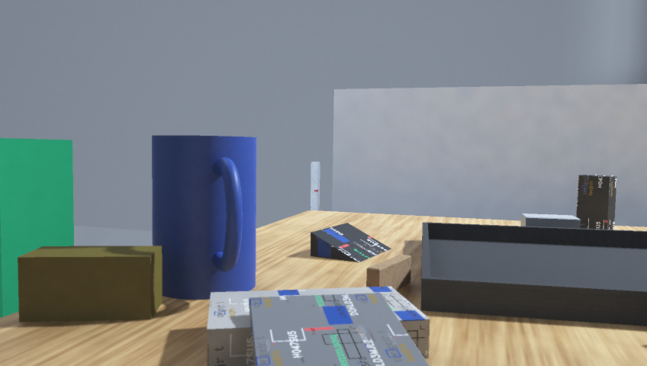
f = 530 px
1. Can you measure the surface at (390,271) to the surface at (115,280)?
Approx. 180 mm.
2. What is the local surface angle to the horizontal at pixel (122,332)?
Approx. 0 deg.
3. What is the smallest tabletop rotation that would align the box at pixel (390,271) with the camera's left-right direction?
Approx. 59 deg.
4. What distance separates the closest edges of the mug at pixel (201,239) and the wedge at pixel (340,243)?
Approx. 98 mm.
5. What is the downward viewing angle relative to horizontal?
Approx. 4 deg.
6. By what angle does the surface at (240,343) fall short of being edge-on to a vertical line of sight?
Approx. 0 deg.
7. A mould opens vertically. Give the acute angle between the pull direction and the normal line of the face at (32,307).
Approx. 90 deg.
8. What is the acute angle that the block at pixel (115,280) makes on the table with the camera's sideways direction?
Approx. 6 deg.
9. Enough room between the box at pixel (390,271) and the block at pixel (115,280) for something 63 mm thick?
Yes.
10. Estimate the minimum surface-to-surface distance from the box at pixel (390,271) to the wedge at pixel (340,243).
Approx. 72 mm.
